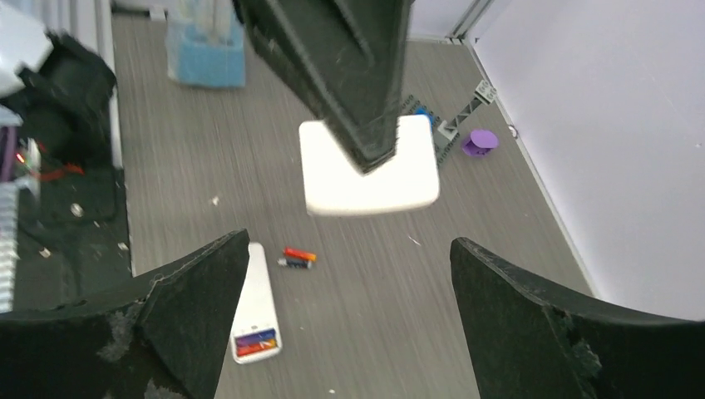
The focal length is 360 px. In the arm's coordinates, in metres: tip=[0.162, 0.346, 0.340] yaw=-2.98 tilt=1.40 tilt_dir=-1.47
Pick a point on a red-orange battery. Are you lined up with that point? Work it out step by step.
Red-orange battery: at (292, 253)
Going straight down, the gripper lands at: (347, 241)
Error right in the image ≈ 0.029 m (measured parallel to the ground, though from here the point appears left of the landing spot)
Error up in the image ≈ 0.110 m (measured parallel to the ground, though from here the point appears below the landing spot)
Image right, in the arm's axes = (cos(yaw), sin(yaw)) = (cos(-2.98), sin(-2.98)) = (-0.987, -0.161)
Image up, in the arm's axes = (-sin(yaw), cos(yaw)) = (0.161, -0.987)
Move = error right * image right + error up * image up = 0.029 * (-0.987, -0.161) + 0.110 * (0.161, -0.987) = (-0.011, -0.113) m
New position = tip + move = (0.162, 0.346) + (-0.011, -0.113) = (0.151, 0.233) m
Length of the move = sqrt((-0.011)^2 + (-0.113)^2) = 0.114 m
Lined up (within 0.02 m)? 0.114 >= 0.02, so no
